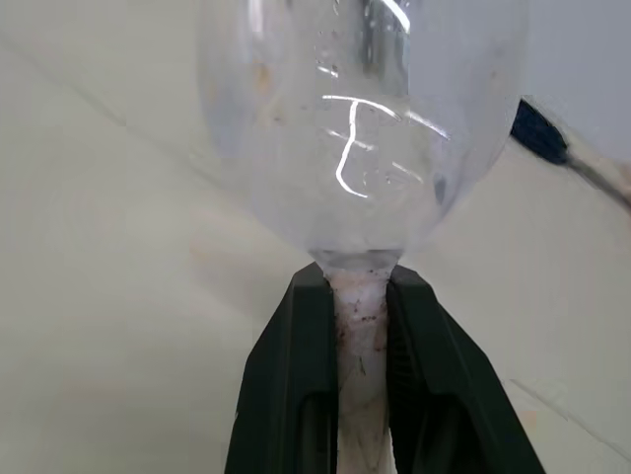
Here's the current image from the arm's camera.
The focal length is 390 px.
closest to cam between the spot at pixel <483, 374> and the spot at pixel <185, 241>?
=> The spot at pixel <483, 374>
From where the camera stands, is the spot at pixel <560, 156> or the spot at pixel <364, 365> closer?
=> The spot at pixel <364, 365>
How far back from the lens is the spot at pixel <260, 371>? Roughly is fine.
=> About 63 mm
The spot at pixel <383, 455> — depth? Roughly is fine.
=> About 76 mm
